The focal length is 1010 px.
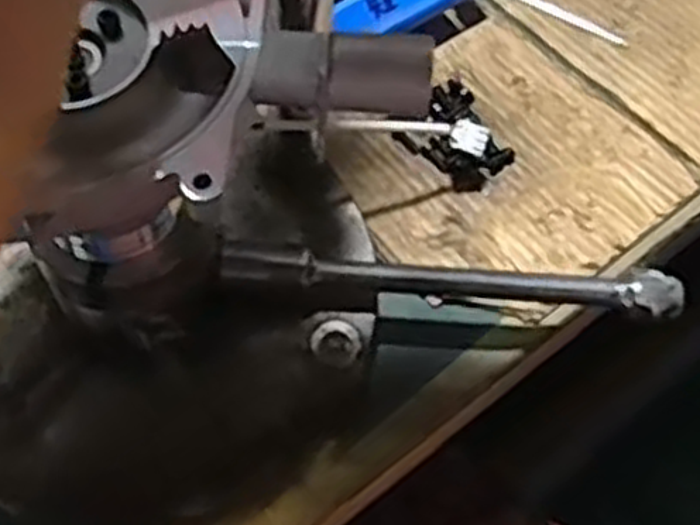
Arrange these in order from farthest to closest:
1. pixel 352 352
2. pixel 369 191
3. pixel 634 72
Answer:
pixel 634 72 > pixel 369 191 > pixel 352 352

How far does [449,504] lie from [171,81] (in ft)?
1.090

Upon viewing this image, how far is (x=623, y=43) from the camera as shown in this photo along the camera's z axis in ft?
1.715

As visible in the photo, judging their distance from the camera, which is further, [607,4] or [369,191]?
[607,4]

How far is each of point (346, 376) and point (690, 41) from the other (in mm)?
266

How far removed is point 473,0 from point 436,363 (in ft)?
0.678

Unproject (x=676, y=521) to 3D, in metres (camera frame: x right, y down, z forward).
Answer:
(0.337, 0.263, 1.119)

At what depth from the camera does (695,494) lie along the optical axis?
1.136m

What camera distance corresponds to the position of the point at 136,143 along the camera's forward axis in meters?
0.282

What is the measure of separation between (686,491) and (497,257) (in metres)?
0.782

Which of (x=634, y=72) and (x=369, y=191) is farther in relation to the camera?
(x=634, y=72)

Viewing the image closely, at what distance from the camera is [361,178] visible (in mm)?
468

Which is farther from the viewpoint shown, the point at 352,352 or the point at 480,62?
the point at 480,62

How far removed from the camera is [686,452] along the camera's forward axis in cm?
116.0

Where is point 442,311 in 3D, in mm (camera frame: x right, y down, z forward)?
(39, 19, 440)

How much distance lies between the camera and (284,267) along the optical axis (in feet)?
1.334

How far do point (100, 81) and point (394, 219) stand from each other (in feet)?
0.654

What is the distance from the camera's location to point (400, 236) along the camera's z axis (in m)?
0.455

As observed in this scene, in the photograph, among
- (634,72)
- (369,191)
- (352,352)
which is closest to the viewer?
(352,352)

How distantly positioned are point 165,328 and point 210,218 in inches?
2.51

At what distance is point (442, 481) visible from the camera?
55.4 centimetres

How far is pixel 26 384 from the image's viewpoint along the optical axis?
0.392m

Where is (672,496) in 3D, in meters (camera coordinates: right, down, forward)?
(0.339, 0.241, 1.137)
